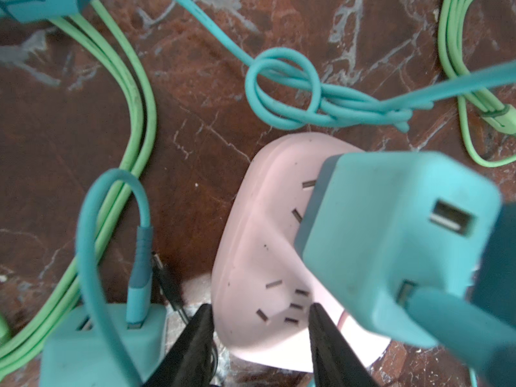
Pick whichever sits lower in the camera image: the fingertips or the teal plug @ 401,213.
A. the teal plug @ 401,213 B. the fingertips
B

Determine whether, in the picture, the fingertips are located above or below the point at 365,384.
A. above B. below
A

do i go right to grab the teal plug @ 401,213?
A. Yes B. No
A

